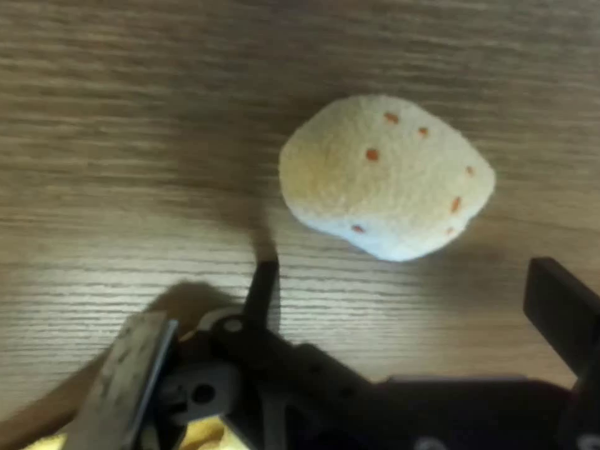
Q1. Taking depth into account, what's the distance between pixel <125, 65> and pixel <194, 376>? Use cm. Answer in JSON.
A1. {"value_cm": 7.9}

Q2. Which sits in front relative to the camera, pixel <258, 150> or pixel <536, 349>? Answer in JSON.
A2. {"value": "pixel <258, 150>"}

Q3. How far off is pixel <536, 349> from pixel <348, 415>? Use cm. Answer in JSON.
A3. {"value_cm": 15.9}

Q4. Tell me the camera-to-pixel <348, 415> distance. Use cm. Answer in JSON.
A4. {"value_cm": 7.5}

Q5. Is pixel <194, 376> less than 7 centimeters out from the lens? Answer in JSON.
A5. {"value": false}

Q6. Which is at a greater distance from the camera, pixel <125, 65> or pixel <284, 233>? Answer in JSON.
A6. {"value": "pixel <284, 233>"}

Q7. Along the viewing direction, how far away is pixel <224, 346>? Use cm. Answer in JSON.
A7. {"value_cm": 10.7}

